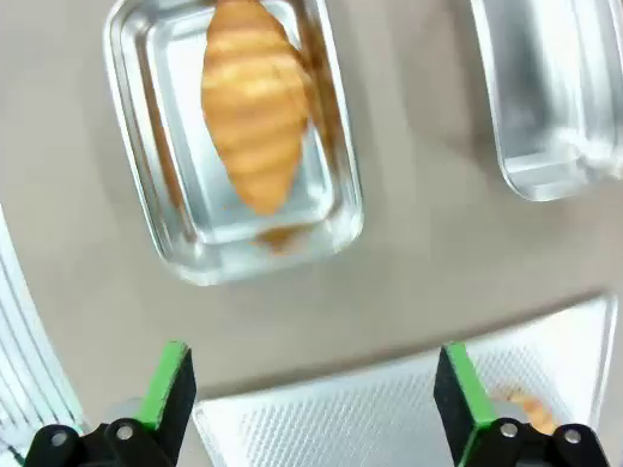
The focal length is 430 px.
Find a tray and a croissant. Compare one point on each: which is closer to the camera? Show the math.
Tray: at (210, 237), depth ≈ 29.8 cm
Croissant: at (255, 79), depth ≈ 23.9 cm
Compare the depths: 23.9 < 29.8
Answer: croissant
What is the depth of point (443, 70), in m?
0.290
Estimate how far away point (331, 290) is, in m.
0.328
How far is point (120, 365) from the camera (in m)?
0.330
